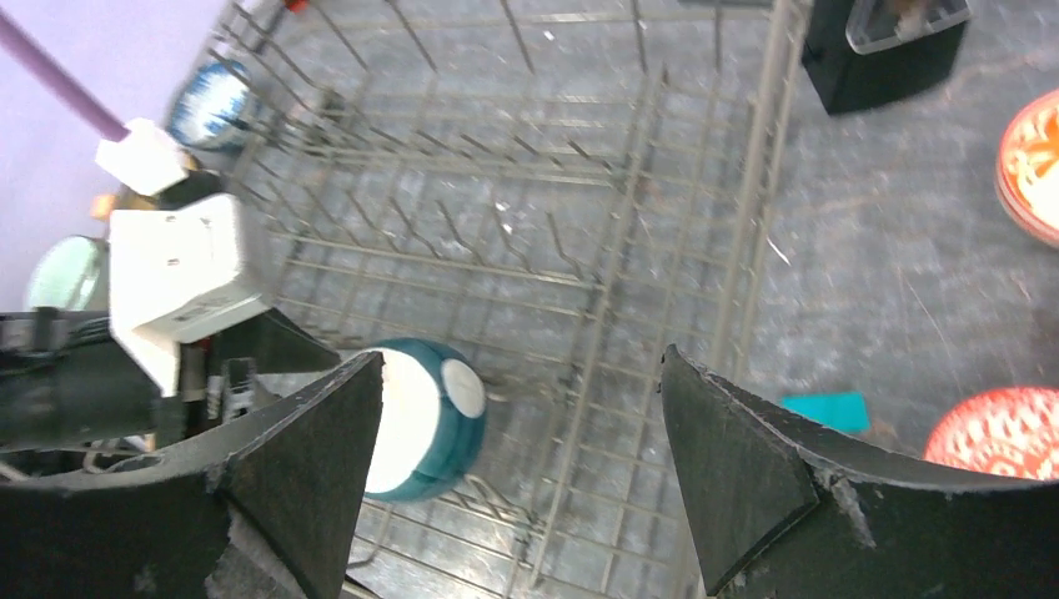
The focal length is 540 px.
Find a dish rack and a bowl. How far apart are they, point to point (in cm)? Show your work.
Dish rack: pixel (505, 167), depth ≈ 53.0 cm
Bowl: pixel (431, 427), depth ≈ 33.1 cm
Difference in the image plane ≈ 21.2 cm
Depth difference = 53.0 - 33.1 = 19.9 cm
Total distance = √(difference in the image plane² + depth difference²) = √(21.2² + 19.9²) = 29.1 cm
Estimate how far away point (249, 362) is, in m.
0.224
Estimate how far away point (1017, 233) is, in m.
0.377
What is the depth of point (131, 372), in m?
0.221
